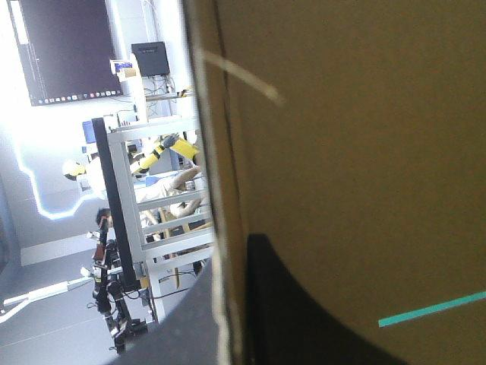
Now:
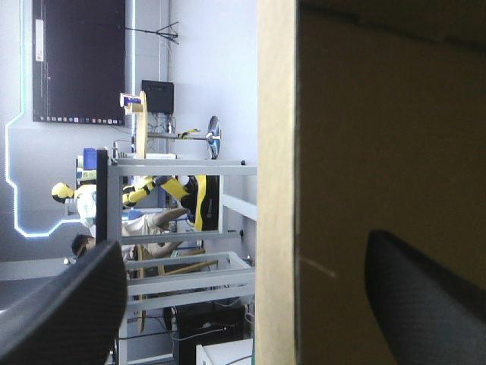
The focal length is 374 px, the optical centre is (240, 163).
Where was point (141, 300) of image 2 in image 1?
[172, 258]
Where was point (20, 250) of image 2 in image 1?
[48, 232]
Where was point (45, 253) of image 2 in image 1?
[74, 232]
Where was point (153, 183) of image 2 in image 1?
[161, 147]
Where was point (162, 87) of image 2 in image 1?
[152, 47]
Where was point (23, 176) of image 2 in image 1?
[35, 160]
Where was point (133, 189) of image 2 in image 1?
[143, 156]
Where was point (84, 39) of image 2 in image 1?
[63, 11]
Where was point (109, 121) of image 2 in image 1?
[107, 93]
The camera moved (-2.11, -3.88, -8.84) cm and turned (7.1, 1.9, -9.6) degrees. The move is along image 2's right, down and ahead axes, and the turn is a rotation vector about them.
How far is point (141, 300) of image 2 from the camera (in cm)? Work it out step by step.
Same point in image 1: (172, 258)
Lens distortion: small
Corrected for the turn = (172, 258) rotated by (-7.1, -1.9, 9.6) degrees = (137, 295)
Disparity in y = 295 - 300 = -5 px, too small to triangulate
Depth by eye ~ 245.5 cm
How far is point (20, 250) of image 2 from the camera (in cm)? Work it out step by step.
Same point in image 1: (48, 232)
Lens distortion: small
Corrected for the turn = (48, 232) rotated by (-7.1, -1.9, 9.6) degrees = (14, 247)
Disparity in x = 14 - 20 = -6 px, too small to triangulate
Depth by eye ~ 527.1 cm
